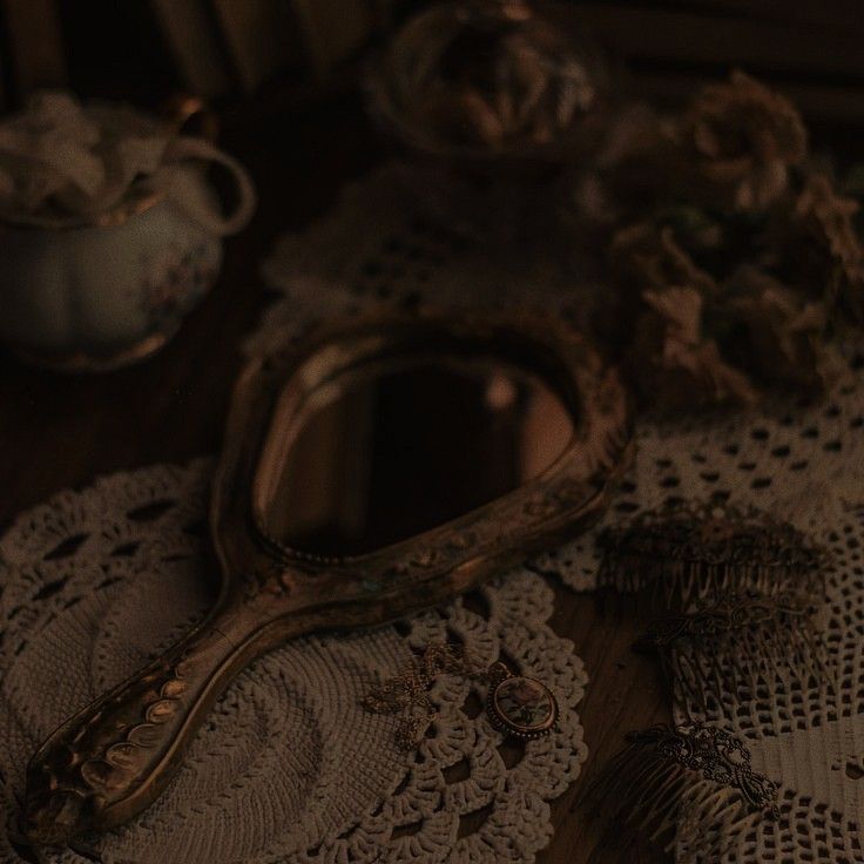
When the mirror glass and the carved metal handle are compared by distance to the camera, the closer is the carved metal handle.
The overall length of the decorative hair comb near (707,557) works out to 7.5 centimetres.
From the image, the width of the carved metal handle is estimated at 3.2 centimetres.
